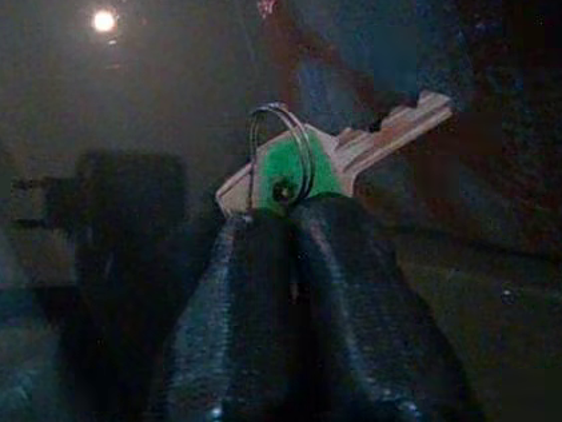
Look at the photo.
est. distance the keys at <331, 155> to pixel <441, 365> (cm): 5.3
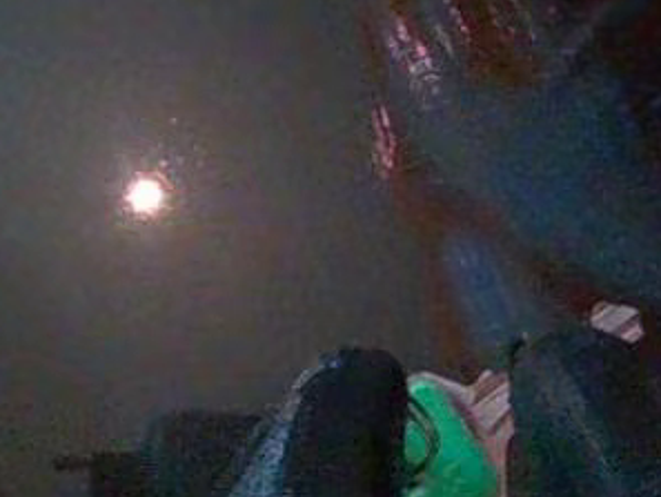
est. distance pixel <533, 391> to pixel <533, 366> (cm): 0.3
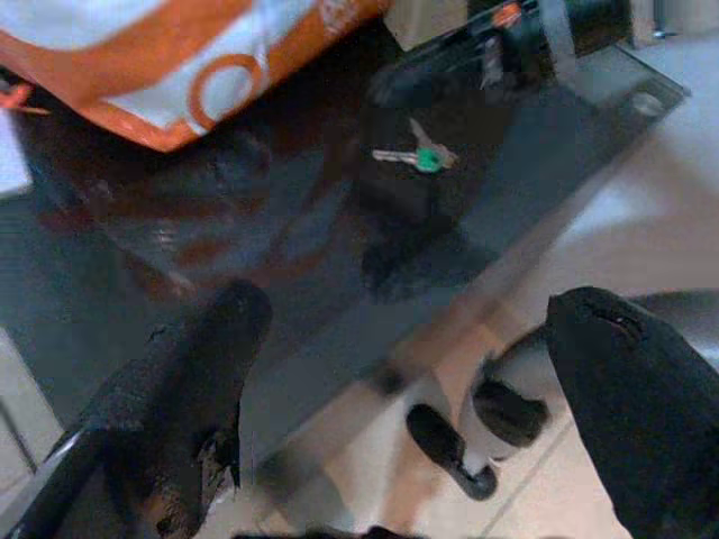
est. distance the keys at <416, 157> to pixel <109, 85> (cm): 19.4
